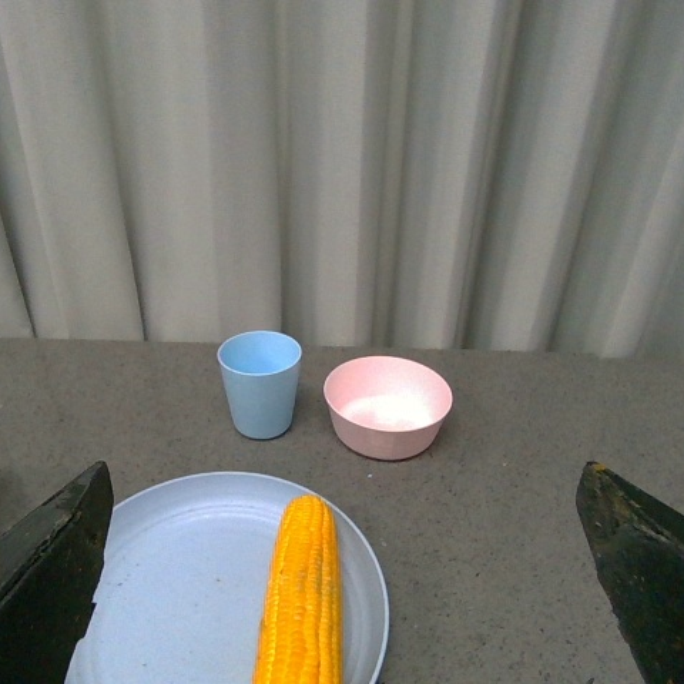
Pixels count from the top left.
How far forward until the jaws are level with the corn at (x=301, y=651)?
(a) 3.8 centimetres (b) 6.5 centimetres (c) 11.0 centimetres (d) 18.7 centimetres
c
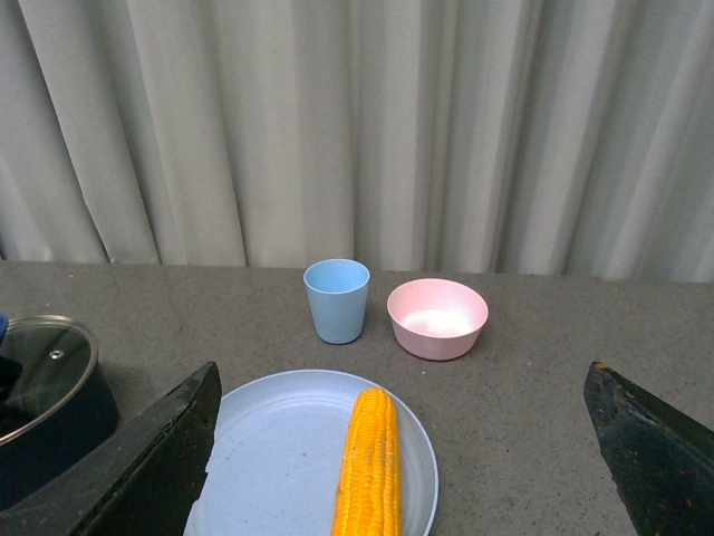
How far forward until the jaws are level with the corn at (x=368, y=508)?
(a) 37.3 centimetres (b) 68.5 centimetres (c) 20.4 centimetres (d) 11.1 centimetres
d
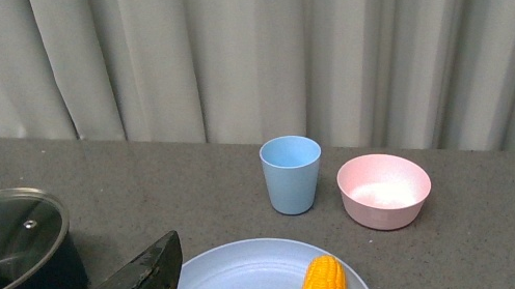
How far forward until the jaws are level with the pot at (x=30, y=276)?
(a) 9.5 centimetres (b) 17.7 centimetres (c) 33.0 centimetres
b
